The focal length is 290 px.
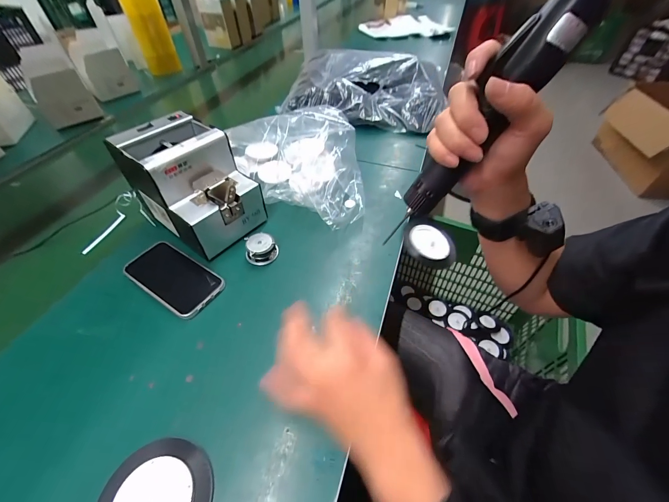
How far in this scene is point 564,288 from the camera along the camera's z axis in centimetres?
34.7

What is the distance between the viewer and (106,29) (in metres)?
0.876

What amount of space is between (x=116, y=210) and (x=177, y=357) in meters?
0.341

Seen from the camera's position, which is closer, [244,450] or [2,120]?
[244,450]

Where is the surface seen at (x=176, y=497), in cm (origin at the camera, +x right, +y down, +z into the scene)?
(-14.5, 22.6, 26.9)

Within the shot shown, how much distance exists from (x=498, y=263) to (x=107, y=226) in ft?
2.118

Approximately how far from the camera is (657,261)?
9.71 inches

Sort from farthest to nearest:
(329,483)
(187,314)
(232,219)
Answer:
(232,219)
(187,314)
(329,483)

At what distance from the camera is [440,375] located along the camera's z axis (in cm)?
48.3

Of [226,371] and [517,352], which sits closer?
[226,371]

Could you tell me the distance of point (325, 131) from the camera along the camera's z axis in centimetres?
54.4

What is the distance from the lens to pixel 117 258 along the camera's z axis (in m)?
0.475

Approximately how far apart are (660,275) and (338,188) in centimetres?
43.1

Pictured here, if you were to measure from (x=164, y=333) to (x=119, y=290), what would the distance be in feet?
0.371

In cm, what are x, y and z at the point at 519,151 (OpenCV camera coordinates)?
(15.6, -8.3, 24.6)

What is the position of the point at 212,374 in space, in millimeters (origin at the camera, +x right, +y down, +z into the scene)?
(-144, 146, 346)

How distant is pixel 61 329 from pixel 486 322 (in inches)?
48.45

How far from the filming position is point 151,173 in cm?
37.9

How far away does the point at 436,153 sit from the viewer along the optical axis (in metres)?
0.265

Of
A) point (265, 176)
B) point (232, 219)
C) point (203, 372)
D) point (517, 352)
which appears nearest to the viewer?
point (203, 372)

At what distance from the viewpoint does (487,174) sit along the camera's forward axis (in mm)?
275

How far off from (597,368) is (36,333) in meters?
0.656

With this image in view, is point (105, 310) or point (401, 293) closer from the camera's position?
point (105, 310)
